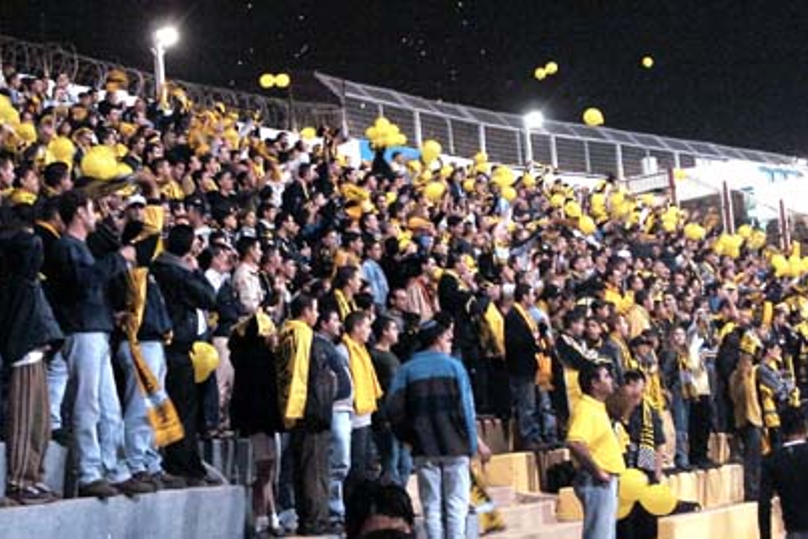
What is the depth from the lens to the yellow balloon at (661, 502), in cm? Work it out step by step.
Edges: (638, 500), (679, 500)
Physical size parallel to the image plane ≈ 31.3 cm
Size in pixels = 679 − 638 = 41 px
Focal length ≈ 1620 px
Depth = focal length × physical size ÷ size in pixels = 1620 × 31.3 ÷ 41 = 1236.7 cm
